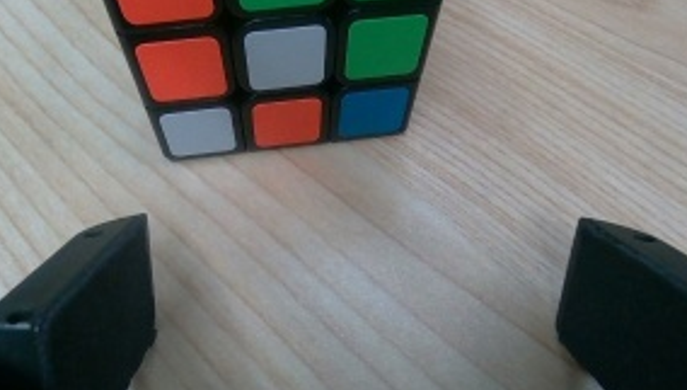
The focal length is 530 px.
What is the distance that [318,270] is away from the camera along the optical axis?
4.18 inches

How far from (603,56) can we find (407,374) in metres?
0.098

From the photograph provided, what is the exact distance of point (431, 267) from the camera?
108mm

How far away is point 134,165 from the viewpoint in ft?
0.382

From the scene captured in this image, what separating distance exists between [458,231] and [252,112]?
4.9 centimetres

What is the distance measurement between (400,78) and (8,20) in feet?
0.358

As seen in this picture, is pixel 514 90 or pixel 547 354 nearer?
pixel 547 354

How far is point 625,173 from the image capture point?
0.123m

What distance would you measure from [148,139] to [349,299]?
0.060 meters

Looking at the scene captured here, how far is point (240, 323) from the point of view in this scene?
0.099 m

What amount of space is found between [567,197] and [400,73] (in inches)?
1.83

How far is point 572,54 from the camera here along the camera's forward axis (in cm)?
14.2

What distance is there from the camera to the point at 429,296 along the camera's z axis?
0.344 ft

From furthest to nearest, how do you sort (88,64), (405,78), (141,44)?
(88,64), (405,78), (141,44)

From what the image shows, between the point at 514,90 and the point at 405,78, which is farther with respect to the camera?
the point at 514,90

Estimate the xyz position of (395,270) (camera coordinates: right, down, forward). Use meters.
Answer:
(0.010, 0.015, 0.107)

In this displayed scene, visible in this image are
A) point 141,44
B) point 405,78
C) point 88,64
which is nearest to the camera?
point 141,44

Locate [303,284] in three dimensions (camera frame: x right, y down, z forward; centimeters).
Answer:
(-0.8, 1.8, 10.4)

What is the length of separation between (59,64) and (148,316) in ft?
0.254

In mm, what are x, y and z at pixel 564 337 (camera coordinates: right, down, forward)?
(41, 27, 100)

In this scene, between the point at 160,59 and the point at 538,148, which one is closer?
the point at 160,59

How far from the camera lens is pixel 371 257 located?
10.8cm

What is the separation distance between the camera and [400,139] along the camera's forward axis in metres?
0.124
